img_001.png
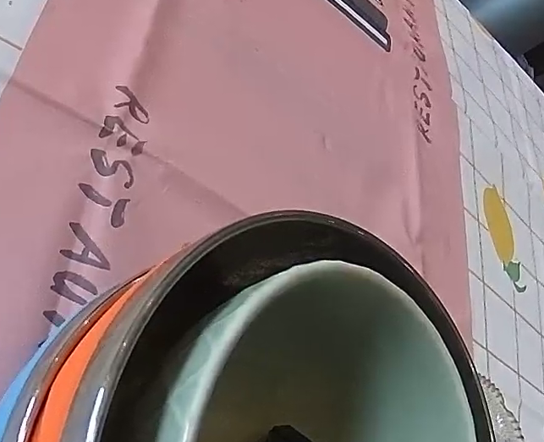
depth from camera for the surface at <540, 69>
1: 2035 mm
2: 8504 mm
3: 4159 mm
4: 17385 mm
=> 1
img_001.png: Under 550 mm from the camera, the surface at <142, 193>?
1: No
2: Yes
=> 2
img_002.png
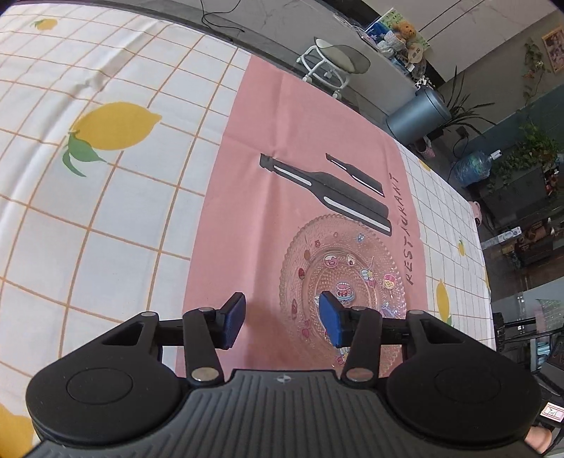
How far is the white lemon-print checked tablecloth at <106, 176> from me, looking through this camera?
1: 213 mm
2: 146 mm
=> 2
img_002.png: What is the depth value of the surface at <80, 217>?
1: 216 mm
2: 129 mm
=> 2
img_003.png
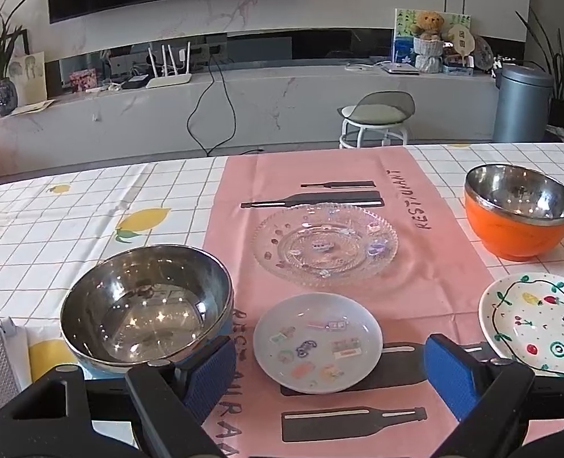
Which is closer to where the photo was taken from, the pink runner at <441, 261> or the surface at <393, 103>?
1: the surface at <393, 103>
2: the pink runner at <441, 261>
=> 2
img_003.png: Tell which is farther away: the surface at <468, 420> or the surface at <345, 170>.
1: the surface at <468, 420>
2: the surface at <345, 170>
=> 2
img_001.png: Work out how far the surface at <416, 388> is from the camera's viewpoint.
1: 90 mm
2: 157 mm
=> 2
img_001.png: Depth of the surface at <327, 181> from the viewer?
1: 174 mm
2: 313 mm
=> 2
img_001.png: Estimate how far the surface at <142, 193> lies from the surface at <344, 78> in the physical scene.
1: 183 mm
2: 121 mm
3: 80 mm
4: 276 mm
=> 1
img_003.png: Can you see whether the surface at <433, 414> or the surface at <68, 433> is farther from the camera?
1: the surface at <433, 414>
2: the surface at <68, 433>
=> 1
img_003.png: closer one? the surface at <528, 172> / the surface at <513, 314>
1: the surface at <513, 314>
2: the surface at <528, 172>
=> 1
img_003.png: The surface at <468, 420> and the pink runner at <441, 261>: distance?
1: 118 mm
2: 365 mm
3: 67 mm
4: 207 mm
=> 2
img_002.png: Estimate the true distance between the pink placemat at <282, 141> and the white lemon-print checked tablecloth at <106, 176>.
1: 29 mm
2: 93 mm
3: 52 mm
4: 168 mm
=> 4
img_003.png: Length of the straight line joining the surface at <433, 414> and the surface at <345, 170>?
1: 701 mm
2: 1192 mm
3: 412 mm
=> 3
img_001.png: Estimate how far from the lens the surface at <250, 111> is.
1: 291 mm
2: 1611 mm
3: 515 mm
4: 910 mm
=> 1
